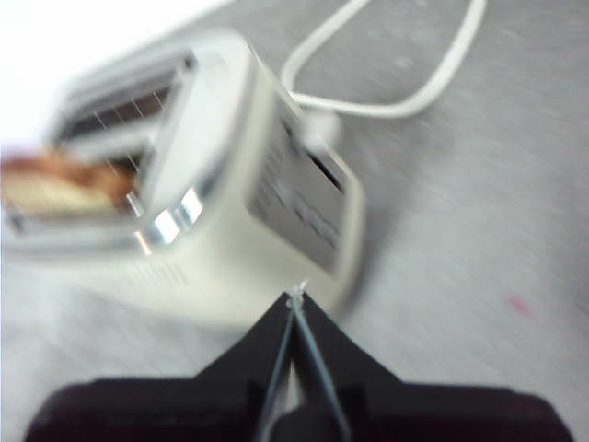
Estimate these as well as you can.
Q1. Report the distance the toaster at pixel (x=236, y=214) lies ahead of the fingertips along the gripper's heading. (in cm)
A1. 9.2cm

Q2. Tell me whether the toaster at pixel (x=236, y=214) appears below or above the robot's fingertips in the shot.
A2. above

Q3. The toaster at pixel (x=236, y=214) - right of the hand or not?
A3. no

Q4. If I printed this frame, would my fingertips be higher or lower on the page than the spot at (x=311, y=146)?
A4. lower

